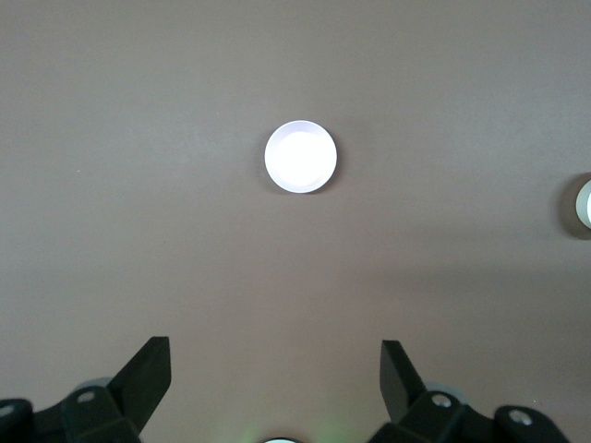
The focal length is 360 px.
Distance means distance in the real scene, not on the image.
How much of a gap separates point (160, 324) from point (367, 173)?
492 mm

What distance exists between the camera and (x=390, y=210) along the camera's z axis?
2.122 feet

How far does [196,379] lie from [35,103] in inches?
23.88

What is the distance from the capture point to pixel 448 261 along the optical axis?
0.650m

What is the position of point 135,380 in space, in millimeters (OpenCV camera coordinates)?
(-55, 52, 119)

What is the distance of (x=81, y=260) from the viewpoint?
69.1cm

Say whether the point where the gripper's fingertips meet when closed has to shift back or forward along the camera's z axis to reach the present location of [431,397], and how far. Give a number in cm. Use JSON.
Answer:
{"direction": "back", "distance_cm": 5.5}

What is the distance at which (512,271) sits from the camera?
64.5cm

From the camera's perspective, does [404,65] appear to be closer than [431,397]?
No

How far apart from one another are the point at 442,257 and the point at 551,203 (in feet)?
0.692

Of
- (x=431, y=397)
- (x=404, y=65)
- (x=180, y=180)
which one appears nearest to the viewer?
(x=431, y=397)

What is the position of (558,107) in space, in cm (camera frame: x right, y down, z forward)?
(44.6, -20.3, 60.9)

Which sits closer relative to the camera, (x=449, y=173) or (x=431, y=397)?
(x=431, y=397)

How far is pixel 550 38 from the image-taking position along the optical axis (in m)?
0.598

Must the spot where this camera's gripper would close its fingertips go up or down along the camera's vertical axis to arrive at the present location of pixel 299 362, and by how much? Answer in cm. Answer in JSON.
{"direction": "down", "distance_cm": 20.2}

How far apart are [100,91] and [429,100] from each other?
594mm

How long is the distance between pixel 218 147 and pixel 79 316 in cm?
43.6

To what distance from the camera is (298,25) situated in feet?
2.027

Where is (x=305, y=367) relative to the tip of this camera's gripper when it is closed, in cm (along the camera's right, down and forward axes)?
(2.3, 21.3, 52.6)

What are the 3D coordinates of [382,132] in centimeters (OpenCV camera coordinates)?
(14.9, -16.5, 63.2)

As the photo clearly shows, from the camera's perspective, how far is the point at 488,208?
0.635 metres

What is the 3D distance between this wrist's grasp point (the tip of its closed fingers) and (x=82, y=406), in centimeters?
8.2

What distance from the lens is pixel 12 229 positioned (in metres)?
0.691

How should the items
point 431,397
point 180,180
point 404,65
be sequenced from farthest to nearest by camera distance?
point 180,180
point 404,65
point 431,397

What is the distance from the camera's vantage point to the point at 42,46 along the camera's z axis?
2.120 ft

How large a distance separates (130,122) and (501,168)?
2.210 ft
